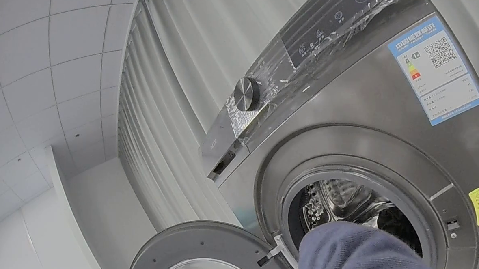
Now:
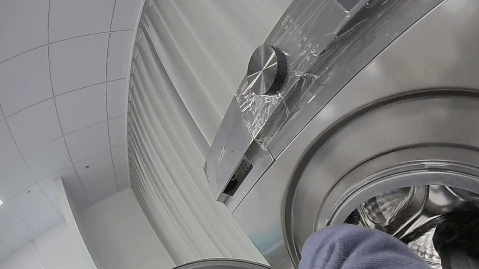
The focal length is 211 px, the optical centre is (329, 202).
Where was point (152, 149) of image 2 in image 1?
[143, 120]
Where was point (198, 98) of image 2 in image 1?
[192, 77]
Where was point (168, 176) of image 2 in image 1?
[157, 147]
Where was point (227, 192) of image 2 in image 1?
[215, 171]
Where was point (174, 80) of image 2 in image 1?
[170, 57]
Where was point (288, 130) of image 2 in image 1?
[260, 135]
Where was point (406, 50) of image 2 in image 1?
[329, 96]
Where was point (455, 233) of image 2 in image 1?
[392, 218]
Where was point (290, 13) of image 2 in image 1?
[264, 56]
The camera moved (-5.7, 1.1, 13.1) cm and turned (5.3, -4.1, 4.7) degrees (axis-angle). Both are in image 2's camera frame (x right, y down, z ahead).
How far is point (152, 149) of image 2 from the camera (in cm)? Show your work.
Same point in image 1: (143, 120)
Lens distortion: too large to triangulate
Depth: about 179.5 cm
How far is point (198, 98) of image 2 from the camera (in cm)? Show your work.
Same point in image 1: (192, 77)
Lens distortion: too large to triangulate
Depth: about 106.8 cm
